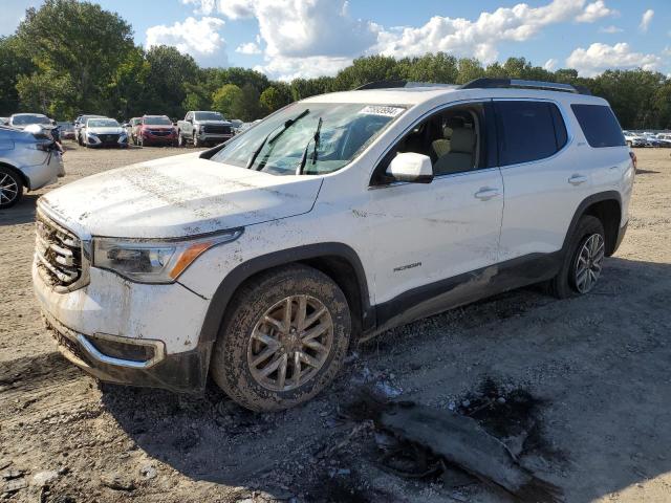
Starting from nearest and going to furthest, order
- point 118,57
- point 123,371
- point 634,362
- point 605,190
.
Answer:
1. point 123,371
2. point 634,362
3. point 605,190
4. point 118,57

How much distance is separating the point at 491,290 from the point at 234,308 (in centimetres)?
225

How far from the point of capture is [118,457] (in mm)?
2777

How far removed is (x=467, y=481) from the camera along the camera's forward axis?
267cm

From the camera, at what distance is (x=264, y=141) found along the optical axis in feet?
13.5

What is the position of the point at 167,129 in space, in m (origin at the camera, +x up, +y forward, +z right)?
(6.71, 29.28, -9.24)

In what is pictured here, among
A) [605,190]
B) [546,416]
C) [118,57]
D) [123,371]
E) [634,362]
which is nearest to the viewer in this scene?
[123,371]

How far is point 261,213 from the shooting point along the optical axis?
289 centimetres

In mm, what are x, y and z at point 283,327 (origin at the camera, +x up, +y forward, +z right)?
(-438, 3076, -299)

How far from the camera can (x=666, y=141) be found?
50938 mm

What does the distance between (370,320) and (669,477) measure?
70.4 inches

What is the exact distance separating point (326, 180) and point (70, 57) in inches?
2847

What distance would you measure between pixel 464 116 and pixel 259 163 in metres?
1.60

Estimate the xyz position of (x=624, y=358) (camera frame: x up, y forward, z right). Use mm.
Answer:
(-811, 4027, 2181)

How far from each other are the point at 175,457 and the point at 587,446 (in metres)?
2.24

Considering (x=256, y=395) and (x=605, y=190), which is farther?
(x=605, y=190)

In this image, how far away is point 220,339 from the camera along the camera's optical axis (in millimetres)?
2867

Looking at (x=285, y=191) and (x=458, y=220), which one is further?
(x=458, y=220)

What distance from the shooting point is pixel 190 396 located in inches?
131

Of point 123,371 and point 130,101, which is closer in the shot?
point 123,371

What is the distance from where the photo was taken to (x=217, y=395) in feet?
11.0

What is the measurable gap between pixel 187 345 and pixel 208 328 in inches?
5.2

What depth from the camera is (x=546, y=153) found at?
14.6 feet
